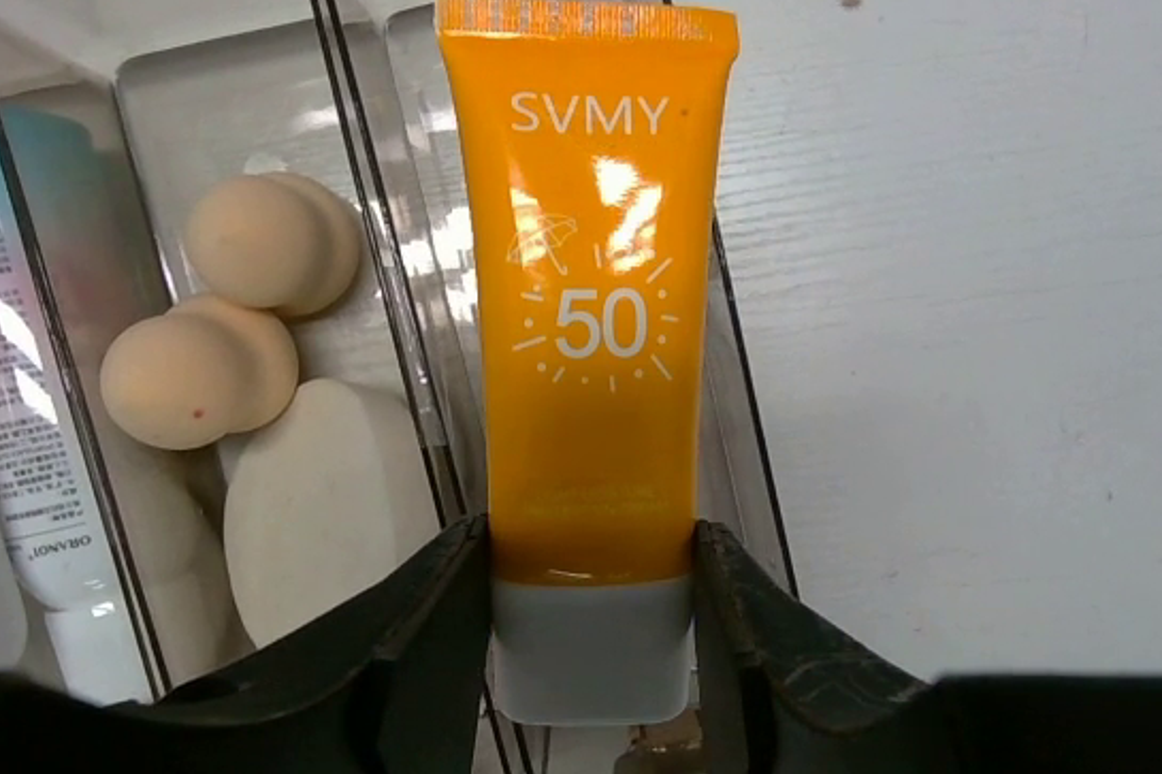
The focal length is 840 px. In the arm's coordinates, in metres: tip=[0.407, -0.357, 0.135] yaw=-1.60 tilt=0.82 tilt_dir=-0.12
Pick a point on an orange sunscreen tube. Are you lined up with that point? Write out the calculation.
Orange sunscreen tube: at (589, 352)
Going straight down, the gripper lands at: (593, 539)
Gap right in the picture ≈ -0.002 m
Gap up in the picture ≈ 0.033 m
Picture right, in the arm's axes = (cos(yaw), sin(yaw)) = (cos(-1.60), sin(-1.60)) = (-0.029, -1.000)
Picture up, in the arm's axes = (-sin(yaw), cos(yaw)) = (1.000, -0.029)
Move = gap right * picture right + gap up * picture up = -0.002 * (-0.029, -1.000) + 0.033 * (1.000, -0.029) = (0.033, 0.001) m
Target = tip + move = (0.407, -0.357) + (0.033, 0.001) = (0.440, -0.356) m
Length of the move = sqrt(0.033^2 + 0.001^2) = 0.033 m
Lined up (within 0.02 m)? 0.033 >= 0.02, so no
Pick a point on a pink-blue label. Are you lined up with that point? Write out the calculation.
Pink-blue label: at (24, 480)
Going straight down, the gripper lands at: (593, 539)
Gap right in the picture ≈ -0.140 m
Gap up in the picture ≈ 0.004 m
Picture right, in the arm's axes = (cos(yaw), sin(yaw)) = (cos(-1.60), sin(-1.60)) = (-0.029, -1.000)
Picture up, in the arm's axes = (-sin(yaw), cos(yaw)) = (1.000, -0.029)
Move = gap right * picture right + gap up * picture up = -0.140 * (-0.029, -1.000) + 0.004 * (1.000, -0.029) = (0.008, 0.140) m
Target = tip + move = (0.407, -0.357) + (0.008, 0.140) = (0.415, -0.217) m
Length of the move = sqrt(0.008^2 + 0.140^2) = 0.140 m
Lined up (within 0.02 m)? 0.140 >= 0.02, so no
